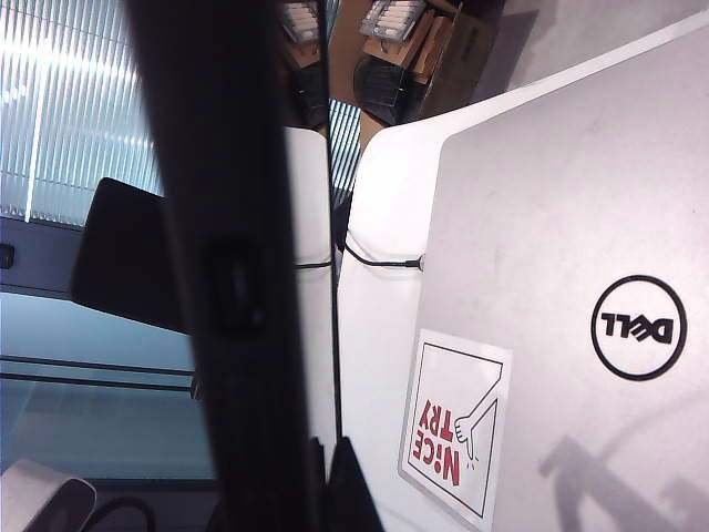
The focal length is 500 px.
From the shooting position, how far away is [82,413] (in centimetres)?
316.2

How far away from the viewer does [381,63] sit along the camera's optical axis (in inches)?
71.06

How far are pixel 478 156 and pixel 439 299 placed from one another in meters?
0.091

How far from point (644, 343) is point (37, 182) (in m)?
2.719

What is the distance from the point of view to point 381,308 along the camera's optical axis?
0.433 metres

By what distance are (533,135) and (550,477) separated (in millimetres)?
164

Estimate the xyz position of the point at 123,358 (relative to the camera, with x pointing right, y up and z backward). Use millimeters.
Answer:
(-1518, -602, -3235)

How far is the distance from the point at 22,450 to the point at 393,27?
3047mm

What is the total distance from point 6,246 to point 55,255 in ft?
0.622

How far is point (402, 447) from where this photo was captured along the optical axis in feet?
1.081

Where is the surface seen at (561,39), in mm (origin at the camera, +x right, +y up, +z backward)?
(508, 570, -1284)

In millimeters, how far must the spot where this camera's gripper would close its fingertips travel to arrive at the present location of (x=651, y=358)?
145

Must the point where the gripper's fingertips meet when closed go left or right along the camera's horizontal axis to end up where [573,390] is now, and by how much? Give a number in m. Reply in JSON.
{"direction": "right", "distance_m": 0.099}

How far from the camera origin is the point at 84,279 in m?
1.248

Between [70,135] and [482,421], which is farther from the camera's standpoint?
[70,135]

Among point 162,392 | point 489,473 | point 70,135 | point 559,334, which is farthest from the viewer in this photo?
point 162,392

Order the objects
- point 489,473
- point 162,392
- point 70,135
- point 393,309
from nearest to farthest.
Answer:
point 489,473, point 393,309, point 70,135, point 162,392

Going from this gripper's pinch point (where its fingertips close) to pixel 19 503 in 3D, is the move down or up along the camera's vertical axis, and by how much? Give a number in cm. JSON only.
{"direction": "down", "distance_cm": 3.6}

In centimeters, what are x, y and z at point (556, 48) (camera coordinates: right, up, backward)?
(50.1, 55.3, -129.6)

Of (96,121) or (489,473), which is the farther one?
(96,121)

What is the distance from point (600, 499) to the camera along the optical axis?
19.3cm

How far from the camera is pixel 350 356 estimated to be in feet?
1.557

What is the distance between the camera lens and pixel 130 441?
314.2 cm

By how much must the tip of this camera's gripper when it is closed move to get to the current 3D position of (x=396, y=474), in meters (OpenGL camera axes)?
(0.034, -0.116, -0.271)

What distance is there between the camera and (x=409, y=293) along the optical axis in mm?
396

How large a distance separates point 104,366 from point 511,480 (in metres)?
3.465

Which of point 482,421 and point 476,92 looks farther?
point 476,92
